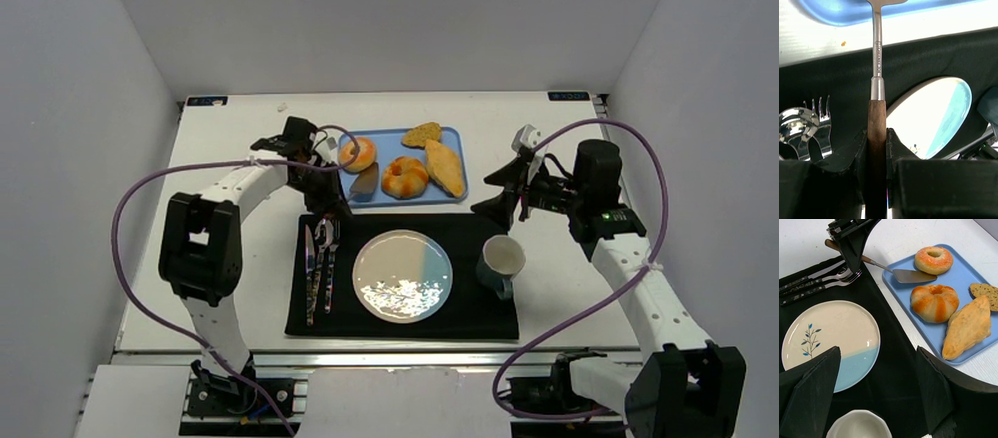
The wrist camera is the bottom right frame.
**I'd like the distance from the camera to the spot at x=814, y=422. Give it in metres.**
The depth is 0.094 metres.

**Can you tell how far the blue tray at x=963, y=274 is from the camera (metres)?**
It's about 0.474 metres away.

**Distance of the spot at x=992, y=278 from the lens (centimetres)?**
Around 47.0 centimetres.

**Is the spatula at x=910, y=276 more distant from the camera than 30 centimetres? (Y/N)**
Y

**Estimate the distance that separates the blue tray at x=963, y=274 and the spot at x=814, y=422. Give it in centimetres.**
About 48.8 centimetres apart.

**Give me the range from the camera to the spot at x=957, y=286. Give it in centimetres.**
About 45.5 centimetres from the camera.

